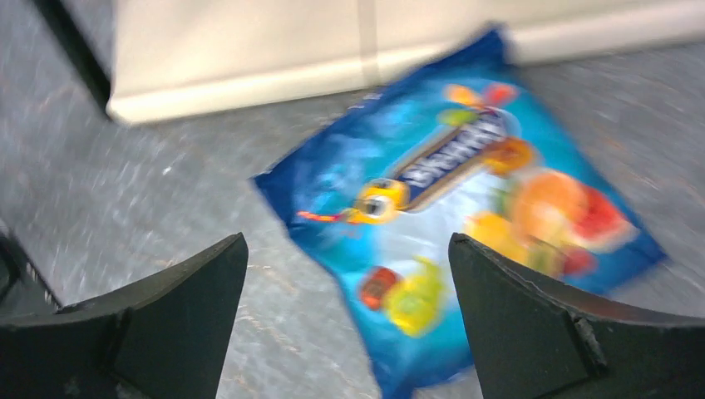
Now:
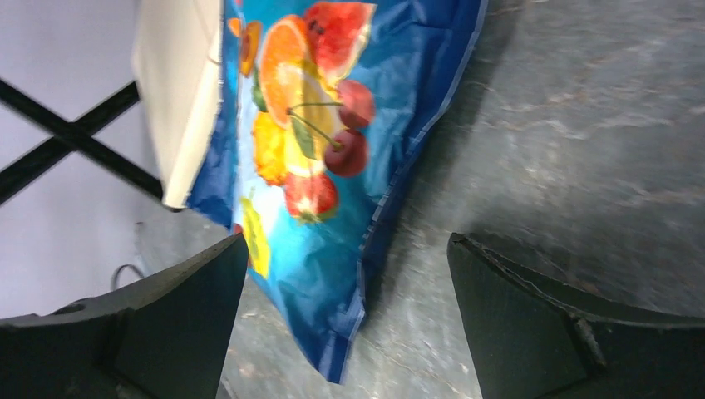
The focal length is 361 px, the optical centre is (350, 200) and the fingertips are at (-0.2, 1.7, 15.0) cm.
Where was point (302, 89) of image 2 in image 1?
[554, 233]
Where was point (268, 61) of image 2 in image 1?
[535, 190]
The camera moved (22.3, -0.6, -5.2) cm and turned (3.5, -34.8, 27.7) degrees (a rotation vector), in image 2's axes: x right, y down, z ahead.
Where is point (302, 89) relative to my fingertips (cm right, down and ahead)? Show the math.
In image 1: (554, 233)
Lens distortion: small
Corrected for the turn = (554, 233) rotated by (-3.5, 34.8, -27.7) degrees = (1069, 14)
Shift in x = 1069 − 302 = 767 px
Pixels from centre = 1069 − 350 = 719 px
Depth = (focal length × move right − pixels from centre × move ahead) / shift = (361 × 22.3 − 719 × (-5.2)) / 767 = (8050.3 − (-3738.8)) / 767 = 11789.1 / 767 = 15.4 cm
Right of the camera = (x − centre x) × depth / focal length = (302 − 350) × 15.4 / 361 = -2.0 cm
Down from the camera = (y − centre y) × depth / focal length = (89 − 200) × 15.4 / 361 = -4.7 cm
From the fingertips = (right, down, depth) − fingertips = (-2.0, -4.7, 15.4) − (-0.2, 1.7, 15.0) = (-1.8, -6.4, 0.4) cm
Is that point where the fingertips would close? no
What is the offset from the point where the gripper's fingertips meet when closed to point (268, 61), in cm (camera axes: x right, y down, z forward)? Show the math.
In image 1: (535, 190)
Lens distortion: small
Corrected for the turn = (535, 190) rotated by (-3.5, 34.8, -27.7) degrees = (946, -22)
Shift in x = 946 − 268 = 678 px
Pixels from centre = 946 − 350 = 596 px
Depth = (focal length × move right − pixels from centre × move ahead) / shift = (361 × 22.3 − 596 × (-5.2)) / 678 = (8050.3 − (-3099.2)) / 678 = 11149.5 / 678 = 16.4 cm
Right of the camera = (x − centre x) × depth / focal length = (268 − 350) × 16.4 / 361 = -3.7 cm
Down from the camera = (y − centre y) × depth / focal length = (61 − 200) × 16.4 / 361 = -6.3 cm
From the fingertips = (right, down, depth) − fingertips = (-3.7, -6.3, 16.4) − (-0.2, 1.7, 15.0) = (-3.5, -8.0, 1.4) cm
Is that point where the fingertips would close? no
